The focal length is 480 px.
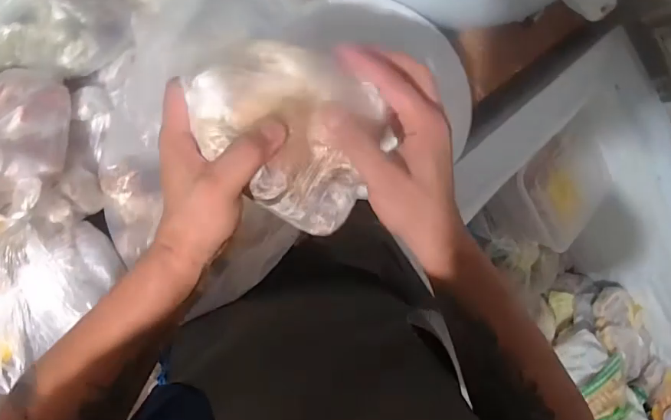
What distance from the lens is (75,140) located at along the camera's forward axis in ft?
1.659

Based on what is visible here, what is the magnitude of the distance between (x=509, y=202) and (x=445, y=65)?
1.193ft

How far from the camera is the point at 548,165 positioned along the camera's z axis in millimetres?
844

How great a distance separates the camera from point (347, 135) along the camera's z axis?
31.6 centimetres

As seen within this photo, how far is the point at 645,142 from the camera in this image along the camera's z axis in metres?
0.814

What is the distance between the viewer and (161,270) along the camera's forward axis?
31.1 cm

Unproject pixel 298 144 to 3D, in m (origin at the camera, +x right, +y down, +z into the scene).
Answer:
(-0.024, -0.044, 0.320)

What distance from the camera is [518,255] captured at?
3.705 feet

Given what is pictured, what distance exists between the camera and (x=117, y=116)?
506 mm

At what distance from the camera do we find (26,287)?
449mm

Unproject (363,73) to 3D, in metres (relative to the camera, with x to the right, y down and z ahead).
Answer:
(0.023, -0.100, 0.337)

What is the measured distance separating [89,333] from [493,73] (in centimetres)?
68.6

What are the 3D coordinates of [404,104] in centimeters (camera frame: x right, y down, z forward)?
(5.0, -7.6, 33.2)

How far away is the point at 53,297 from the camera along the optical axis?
0.460m
